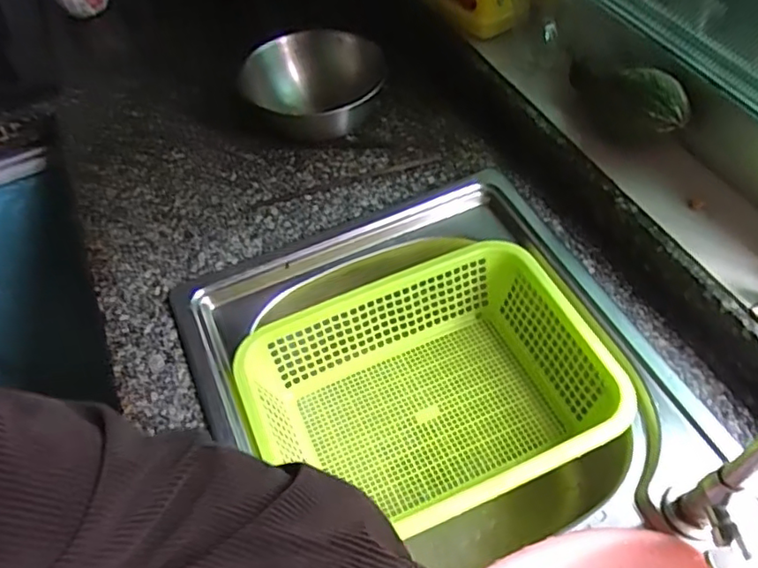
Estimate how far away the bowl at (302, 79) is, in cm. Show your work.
Edge pixels: (236, 79), (385, 79)
Real size ≈ 19.4 cm
Apparent size = 385 - 236 = 149 px
Focal length ≈ 580 px
Depth = focal length · real size / apparent size = 580 · 19.4 / 149 = 75.5 cm
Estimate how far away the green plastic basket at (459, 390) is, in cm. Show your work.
Edge pixels: (262, 459), (581, 315)
Real size ≈ 36.0 cm
Apparent size = √((581 - 262)² + (459 - 315)²) = 350 px
Depth = focal length · real size / apparent size = 580 · 36.0 / 350 = 59.7 cm
